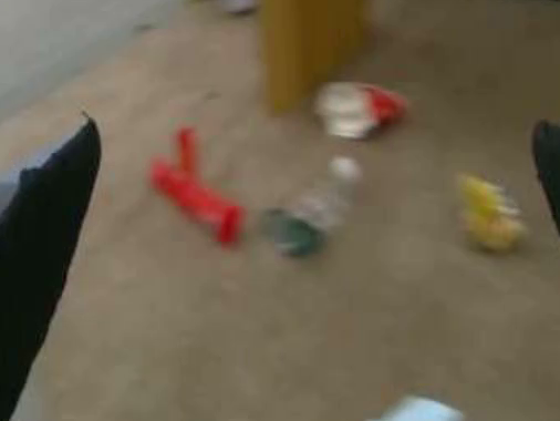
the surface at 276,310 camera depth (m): 0.71
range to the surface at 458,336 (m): 0.64
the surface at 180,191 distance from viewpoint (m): 0.86
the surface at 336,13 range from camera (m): 1.15
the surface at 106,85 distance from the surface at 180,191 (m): 0.49
